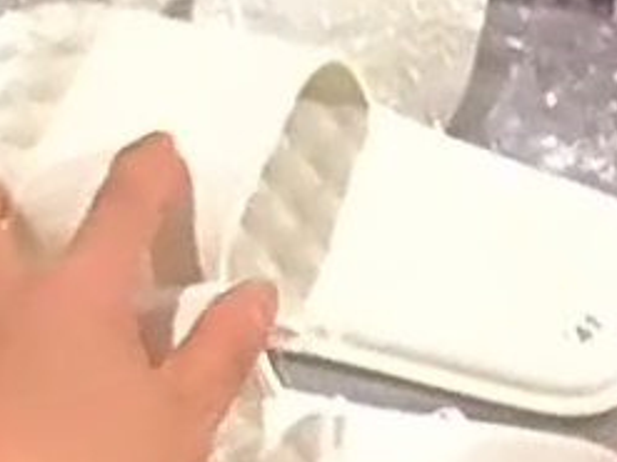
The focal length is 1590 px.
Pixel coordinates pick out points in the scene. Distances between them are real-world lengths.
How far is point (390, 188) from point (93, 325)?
0.523 ft

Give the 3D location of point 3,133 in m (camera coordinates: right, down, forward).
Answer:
(-0.101, -0.032, 0.528)

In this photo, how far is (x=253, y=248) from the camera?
525 millimetres

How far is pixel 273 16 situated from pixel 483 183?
94 millimetres

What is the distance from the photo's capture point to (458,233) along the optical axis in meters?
0.526

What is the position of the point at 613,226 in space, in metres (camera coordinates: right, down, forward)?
(0.101, -0.001, 0.532)

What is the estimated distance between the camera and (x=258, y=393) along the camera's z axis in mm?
488

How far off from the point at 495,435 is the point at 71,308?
0.483 ft

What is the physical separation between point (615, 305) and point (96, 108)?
178 mm

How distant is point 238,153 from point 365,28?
87 mm

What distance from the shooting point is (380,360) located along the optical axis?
512 millimetres

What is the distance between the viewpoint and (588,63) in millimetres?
550

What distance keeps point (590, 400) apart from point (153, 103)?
167 millimetres

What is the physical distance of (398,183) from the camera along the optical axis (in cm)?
53.3

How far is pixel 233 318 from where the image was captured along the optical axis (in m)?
0.425

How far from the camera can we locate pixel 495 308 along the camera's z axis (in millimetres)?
514

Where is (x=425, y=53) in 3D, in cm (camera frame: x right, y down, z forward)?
(4.0, -6.0, 55.2)

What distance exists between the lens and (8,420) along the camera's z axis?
0.373 m
